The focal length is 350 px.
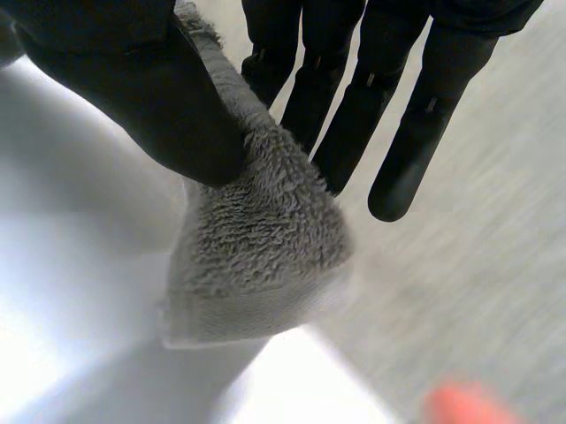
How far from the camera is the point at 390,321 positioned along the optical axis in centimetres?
52.3

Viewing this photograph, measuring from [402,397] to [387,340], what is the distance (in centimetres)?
8.9

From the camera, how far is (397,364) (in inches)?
20.60

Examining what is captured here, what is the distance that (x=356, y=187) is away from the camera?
0.534 metres

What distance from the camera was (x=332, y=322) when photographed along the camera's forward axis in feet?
1.810

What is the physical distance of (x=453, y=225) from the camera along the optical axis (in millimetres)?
488

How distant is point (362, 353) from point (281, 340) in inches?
5.54

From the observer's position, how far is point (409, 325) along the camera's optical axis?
515mm

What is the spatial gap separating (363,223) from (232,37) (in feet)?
1.249

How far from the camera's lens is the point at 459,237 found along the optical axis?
0.485m

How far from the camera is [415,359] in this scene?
515mm

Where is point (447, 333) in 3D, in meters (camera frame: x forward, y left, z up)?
(0.498, -0.242, -0.179)

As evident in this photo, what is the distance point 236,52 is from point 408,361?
1.853 ft

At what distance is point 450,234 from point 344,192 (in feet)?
0.532

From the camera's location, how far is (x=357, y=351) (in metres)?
0.539

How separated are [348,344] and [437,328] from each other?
13.5 cm

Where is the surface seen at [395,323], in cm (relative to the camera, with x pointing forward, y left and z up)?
(52.1, -17.4, -17.2)

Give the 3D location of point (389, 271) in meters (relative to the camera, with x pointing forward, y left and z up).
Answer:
(0.522, -0.164, -0.094)
